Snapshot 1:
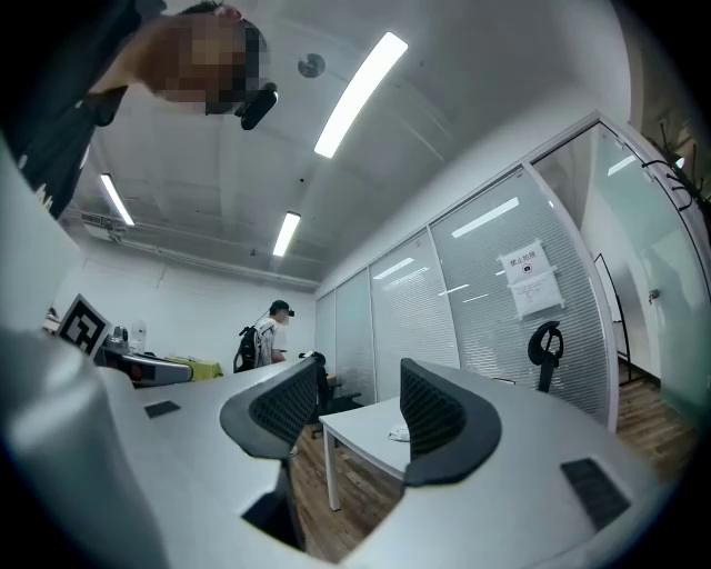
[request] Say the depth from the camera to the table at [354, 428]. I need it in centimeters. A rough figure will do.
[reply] ~74 centimeters
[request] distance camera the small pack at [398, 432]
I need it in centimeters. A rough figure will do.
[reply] ~66 centimeters
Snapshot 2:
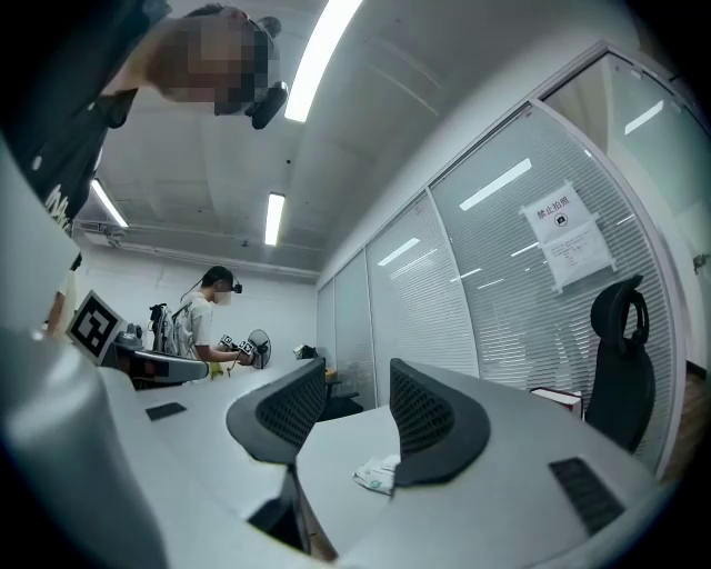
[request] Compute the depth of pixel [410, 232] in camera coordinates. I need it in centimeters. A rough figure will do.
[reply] ~151 centimeters
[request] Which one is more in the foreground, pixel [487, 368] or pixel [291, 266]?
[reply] Pixel [487, 368]
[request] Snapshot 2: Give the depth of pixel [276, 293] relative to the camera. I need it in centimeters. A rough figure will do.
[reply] ~372 centimeters
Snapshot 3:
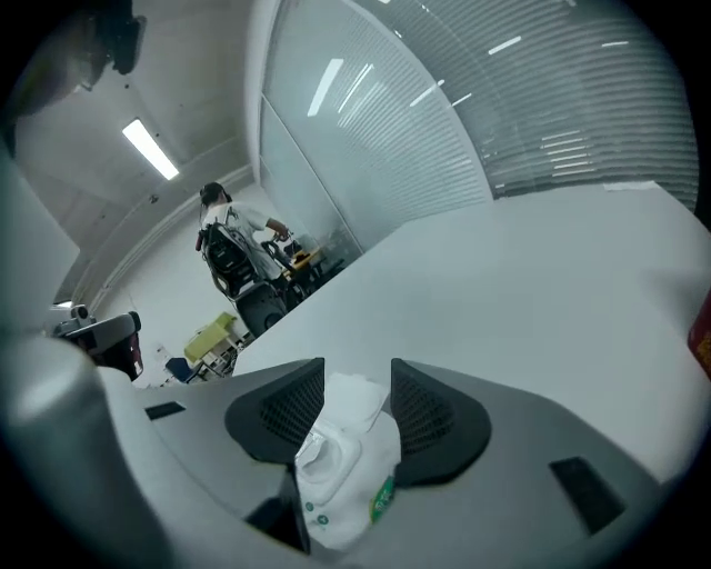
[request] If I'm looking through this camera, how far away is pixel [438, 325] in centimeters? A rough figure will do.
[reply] ~24 centimeters
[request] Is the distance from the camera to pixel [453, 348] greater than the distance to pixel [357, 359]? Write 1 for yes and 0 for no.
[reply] 0
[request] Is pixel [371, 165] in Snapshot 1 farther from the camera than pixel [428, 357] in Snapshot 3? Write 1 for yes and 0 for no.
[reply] 1
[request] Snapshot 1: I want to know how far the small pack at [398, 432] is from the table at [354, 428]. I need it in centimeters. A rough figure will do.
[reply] ~24 centimeters
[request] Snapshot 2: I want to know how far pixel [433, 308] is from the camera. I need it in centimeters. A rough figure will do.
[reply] ~119 centimeters
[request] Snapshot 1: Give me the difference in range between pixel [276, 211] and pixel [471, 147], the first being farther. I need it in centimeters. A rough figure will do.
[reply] ~180 centimeters
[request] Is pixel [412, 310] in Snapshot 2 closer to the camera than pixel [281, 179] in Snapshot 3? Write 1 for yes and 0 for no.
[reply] 1
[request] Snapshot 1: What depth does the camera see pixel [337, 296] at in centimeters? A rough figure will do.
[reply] ~330 centimeters
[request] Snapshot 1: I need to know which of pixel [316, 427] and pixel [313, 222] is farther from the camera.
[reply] Pixel [313, 222]
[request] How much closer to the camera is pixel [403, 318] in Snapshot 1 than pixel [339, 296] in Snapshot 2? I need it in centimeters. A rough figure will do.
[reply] 100 centimeters
